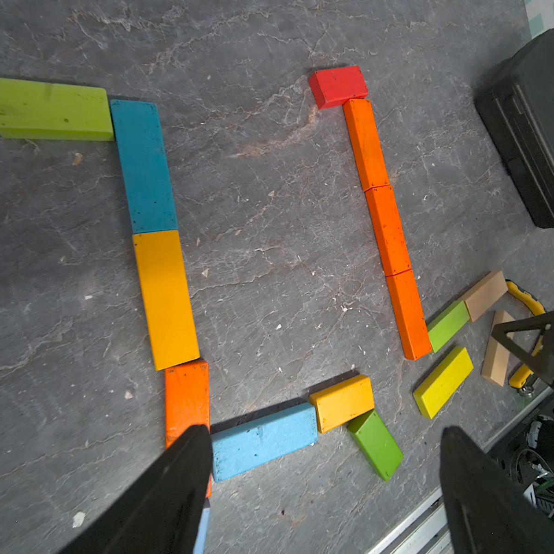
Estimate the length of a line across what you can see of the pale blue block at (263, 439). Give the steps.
Real size ≈ 3.2 cm
Edge pixels: (256, 419), (271, 460)
Apparent size = √((271 − 256)² + (460 − 419)²) = 44 px
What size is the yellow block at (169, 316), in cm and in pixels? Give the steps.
Real size ≈ 8.9 cm
Edge pixels: (155, 232), (177, 364)
Apparent size = √((177 − 155)² + (364 − 232)²) = 134 px
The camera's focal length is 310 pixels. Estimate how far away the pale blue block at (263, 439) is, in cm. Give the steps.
Depth = focal length × real size / apparent size = 310 × 3.2 / 44 = 22.5 cm
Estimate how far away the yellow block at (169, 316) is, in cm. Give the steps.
Depth = focal length × real size / apparent size = 310 × 8.9 / 134 = 20.6 cm
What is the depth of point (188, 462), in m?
0.084
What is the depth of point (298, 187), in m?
0.297
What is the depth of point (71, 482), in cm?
19.5
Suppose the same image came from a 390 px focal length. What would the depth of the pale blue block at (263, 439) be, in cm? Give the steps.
Depth = focal length × real size / apparent size = 390 × 3.2 / 44 = 28.4 cm
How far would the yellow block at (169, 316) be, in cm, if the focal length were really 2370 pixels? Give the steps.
Depth = focal length × real size / apparent size = 2370 × 8.9 / 134 = 157.4 cm
